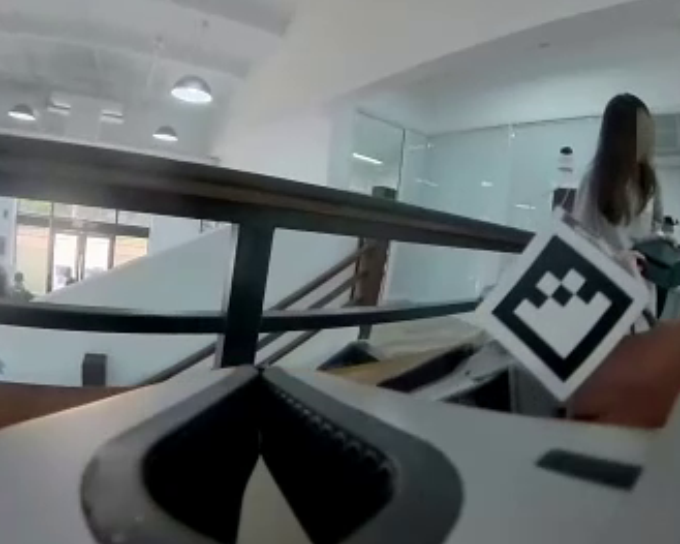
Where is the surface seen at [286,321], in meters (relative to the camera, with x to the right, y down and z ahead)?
(-0.090, 0.087, 0.539)

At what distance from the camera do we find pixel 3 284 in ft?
13.723

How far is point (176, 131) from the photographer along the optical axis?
5044 mm

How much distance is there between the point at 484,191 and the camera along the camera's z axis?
3874 millimetres

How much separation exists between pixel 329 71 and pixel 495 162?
2.284 metres

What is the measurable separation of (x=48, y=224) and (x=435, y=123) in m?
7.685

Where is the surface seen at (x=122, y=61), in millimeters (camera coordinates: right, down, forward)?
(-3487, -3528, 3605)

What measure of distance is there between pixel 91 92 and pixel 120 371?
17.989 feet

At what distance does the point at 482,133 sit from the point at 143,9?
4.836 meters

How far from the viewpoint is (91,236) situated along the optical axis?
216.63 inches

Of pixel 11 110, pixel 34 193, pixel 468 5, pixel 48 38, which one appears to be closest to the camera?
pixel 34 193

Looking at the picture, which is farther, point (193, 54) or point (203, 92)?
point (193, 54)

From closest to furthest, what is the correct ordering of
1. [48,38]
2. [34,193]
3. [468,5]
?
1. [34,193]
2. [468,5]
3. [48,38]

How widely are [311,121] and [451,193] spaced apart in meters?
2.111

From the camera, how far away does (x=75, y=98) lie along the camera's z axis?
369.7 cm

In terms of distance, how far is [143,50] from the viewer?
3.386 meters

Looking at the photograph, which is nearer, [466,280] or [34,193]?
[34,193]

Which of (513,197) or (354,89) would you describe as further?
(513,197)

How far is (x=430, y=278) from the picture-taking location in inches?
167.76

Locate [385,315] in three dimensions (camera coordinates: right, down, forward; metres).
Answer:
(0.093, 0.088, 0.662)

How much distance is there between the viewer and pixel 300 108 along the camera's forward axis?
3407 mm

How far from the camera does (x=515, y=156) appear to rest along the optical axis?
350.3 centimetres

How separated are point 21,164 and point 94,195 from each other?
9.6cm
